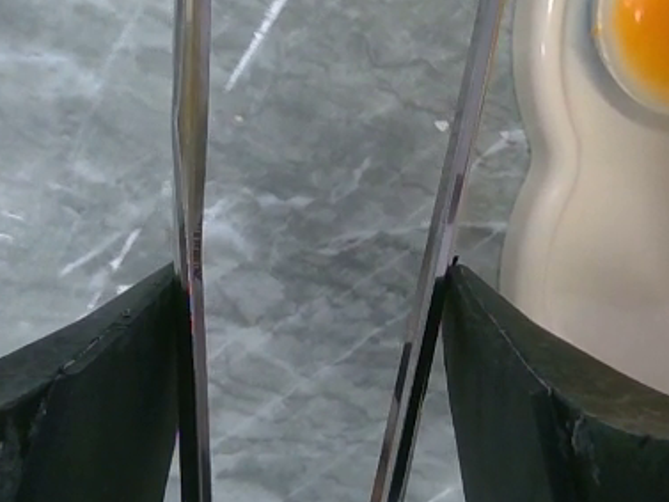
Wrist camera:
- Pixel (338, 494) is how far from the camera?
A. 17.3 inches B. 10.8 inches C. 27.6 inches
- B
- Pixel (176, 89) or pixel (561, 350): which one is nearer the camera?
A. pixel (176, 89) B. pixel (561, 350)
- B
- What depth would a depth sensor at the camera report for pixel (245, 242)?
A. 9.5 inches B. 13.8 inches
- A
- How far would I have to move to get from pixel (302, 210) to pixel (203, 156) in a straight line?
A. 2.5 inches B. 1.5 inches C. 4.1 inches
- B
- What's the range from the camera to pixel (203, 156)?
A. 4.3 inches B. 9.1 inches C. 19.0 inches
- B
- what depth is pixel (105, 110) at
A. 15.9 inches B. 4.8 inches C. 8.7 inches
- C
